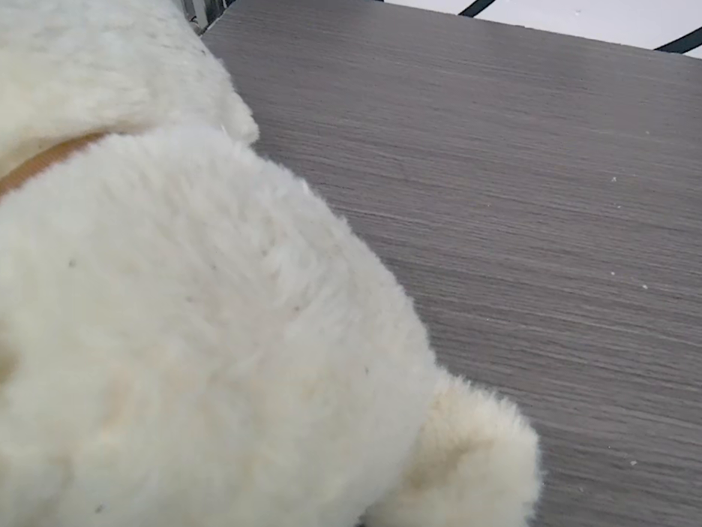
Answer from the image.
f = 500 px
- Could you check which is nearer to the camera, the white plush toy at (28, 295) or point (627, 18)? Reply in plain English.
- Looks like the white plush toy at (28, 295).
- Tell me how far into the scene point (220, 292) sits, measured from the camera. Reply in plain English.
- 98 mm from the camera.
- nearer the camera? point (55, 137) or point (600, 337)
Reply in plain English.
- Point (55, 137), I think.
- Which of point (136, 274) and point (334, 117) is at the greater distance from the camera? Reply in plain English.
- The more distant is point (334, 117).
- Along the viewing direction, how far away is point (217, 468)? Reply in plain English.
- Roughly 88 mm.
